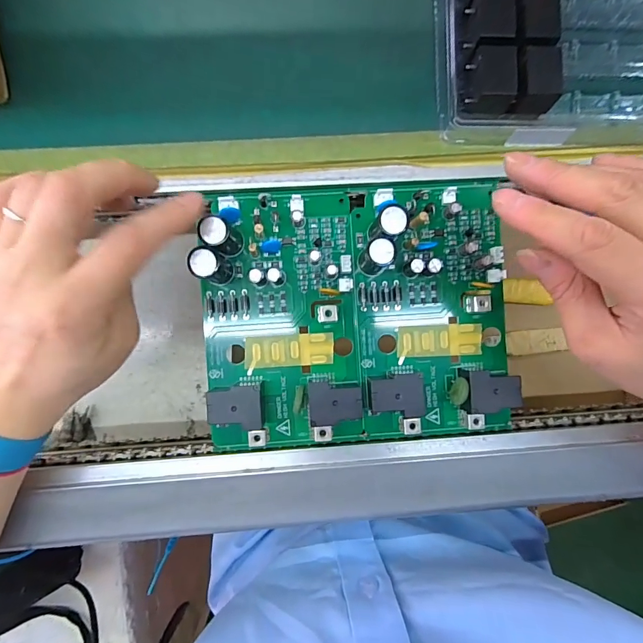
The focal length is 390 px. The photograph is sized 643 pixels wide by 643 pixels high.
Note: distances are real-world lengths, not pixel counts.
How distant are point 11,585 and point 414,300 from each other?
474 millimetres

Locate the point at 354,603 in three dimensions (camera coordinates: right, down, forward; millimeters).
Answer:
(19, 162, 220)

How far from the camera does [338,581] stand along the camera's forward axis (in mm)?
235

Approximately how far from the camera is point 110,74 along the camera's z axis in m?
0.247

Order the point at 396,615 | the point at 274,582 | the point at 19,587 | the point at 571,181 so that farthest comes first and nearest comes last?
1. the point at 19,587
2. the point at 274,582
3. the point at 396,615
4. the point at 571,181

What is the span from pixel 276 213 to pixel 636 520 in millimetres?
1403

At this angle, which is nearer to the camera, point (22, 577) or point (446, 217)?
point (446, 217)

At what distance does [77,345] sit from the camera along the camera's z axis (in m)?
0.176

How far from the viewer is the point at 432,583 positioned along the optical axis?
0.225m

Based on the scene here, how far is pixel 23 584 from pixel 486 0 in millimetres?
609

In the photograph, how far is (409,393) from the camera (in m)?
0.234

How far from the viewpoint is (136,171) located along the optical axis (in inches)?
7.28

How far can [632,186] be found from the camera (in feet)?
0.509

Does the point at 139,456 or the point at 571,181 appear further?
the point at 139,456

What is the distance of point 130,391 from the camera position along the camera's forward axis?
13.76 inches

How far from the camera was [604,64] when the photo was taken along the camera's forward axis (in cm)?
24.7

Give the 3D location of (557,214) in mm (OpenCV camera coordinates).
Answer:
(97, -44, 161)

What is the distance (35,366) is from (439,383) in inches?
8.66

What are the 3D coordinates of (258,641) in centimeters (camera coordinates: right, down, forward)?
(-3.4, 17.4, 21.0)

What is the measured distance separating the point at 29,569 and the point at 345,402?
400 mm

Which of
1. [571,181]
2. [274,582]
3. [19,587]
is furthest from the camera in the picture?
[19,587]

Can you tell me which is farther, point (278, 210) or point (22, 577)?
point (22, 577)

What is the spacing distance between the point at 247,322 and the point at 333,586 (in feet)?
0.553
